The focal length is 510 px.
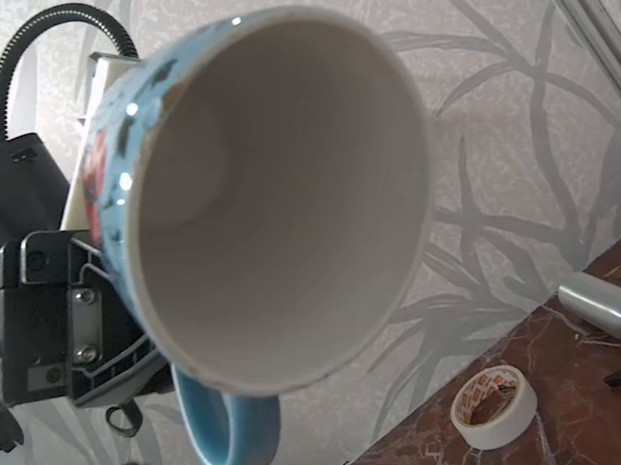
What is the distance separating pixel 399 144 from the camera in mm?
130

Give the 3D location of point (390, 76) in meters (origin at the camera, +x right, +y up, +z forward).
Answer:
(0.019, 0.035, 0.119)

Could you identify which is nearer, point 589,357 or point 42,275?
point 42,275

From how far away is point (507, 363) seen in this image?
0.653 meters

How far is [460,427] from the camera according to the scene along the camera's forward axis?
0.583 meters

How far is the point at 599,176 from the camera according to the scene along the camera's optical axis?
771 mm

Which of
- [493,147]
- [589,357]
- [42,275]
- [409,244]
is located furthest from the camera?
[493,147]

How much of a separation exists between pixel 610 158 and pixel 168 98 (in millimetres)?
827

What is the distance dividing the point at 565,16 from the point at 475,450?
572 millimetres

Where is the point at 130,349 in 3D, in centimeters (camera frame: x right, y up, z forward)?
(-7.0, -4.2, 20.1)

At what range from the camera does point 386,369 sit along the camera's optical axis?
0.793 meters

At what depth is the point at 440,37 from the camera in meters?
0.729

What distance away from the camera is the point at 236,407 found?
137 mm

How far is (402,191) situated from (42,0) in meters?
0.744

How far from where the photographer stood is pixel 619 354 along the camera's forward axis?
0.542 meters

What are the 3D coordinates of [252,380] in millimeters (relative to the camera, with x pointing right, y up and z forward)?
(-13, -29, 112)

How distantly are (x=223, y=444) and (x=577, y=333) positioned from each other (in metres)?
0.575

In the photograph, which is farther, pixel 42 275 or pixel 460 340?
pixel 460 340

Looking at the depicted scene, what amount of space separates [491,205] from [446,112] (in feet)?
0.482

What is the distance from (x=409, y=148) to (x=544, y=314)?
62.9 cm

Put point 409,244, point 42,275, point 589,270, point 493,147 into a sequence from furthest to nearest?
point 493,147, point 589,270, point 42,275, point 409,244

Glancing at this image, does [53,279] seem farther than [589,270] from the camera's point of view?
No

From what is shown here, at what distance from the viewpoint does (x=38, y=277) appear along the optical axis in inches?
8.10
